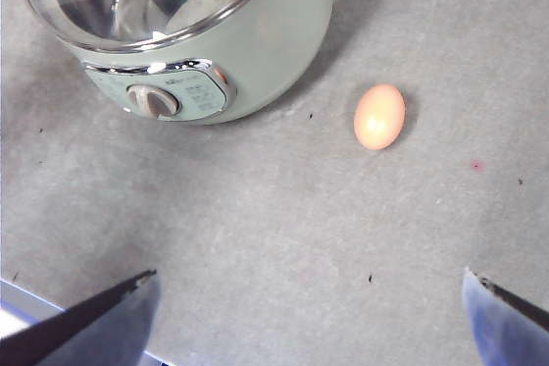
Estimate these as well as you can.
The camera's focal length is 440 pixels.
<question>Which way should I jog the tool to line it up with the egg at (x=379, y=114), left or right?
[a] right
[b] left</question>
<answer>[a] right</answer>
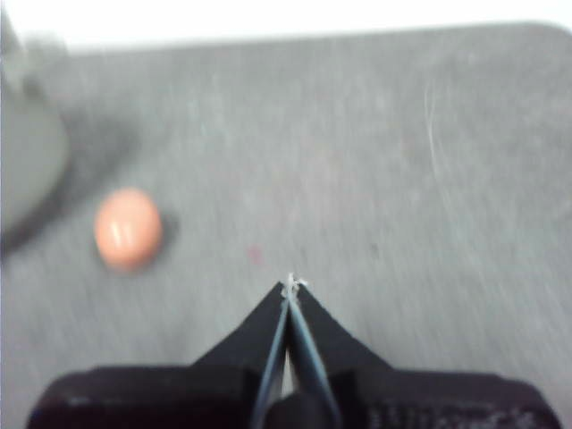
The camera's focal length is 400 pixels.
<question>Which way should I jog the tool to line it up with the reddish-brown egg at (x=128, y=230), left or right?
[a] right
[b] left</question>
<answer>[b] left</answer>
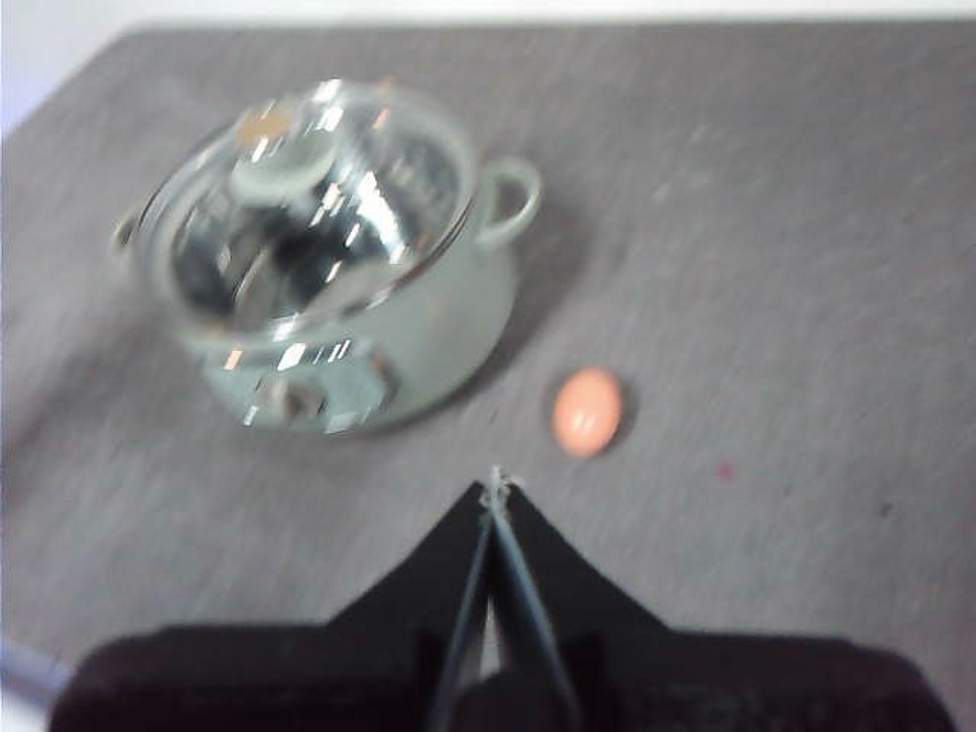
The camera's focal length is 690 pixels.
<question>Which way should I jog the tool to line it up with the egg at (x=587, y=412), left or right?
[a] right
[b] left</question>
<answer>[a] right</answer>
